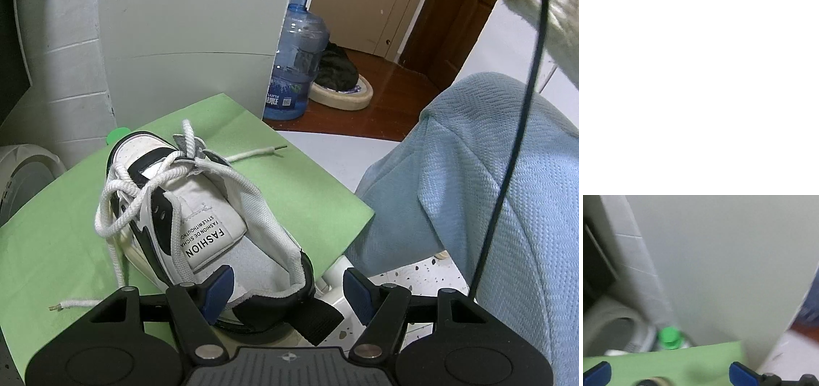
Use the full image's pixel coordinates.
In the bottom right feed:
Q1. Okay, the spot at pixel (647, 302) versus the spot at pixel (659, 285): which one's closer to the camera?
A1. the spot at pixel (659, 285)

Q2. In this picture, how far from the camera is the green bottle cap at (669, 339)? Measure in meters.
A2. 0.455 metres

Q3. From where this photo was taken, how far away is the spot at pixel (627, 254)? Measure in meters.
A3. 0.381 metres

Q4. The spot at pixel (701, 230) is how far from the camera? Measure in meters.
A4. 0.235 metres

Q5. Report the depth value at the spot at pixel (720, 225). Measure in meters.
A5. 0.213 metres

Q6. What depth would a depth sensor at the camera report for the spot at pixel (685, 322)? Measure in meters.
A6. 0.483 metres

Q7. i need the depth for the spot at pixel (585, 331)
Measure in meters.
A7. 0.432 metres

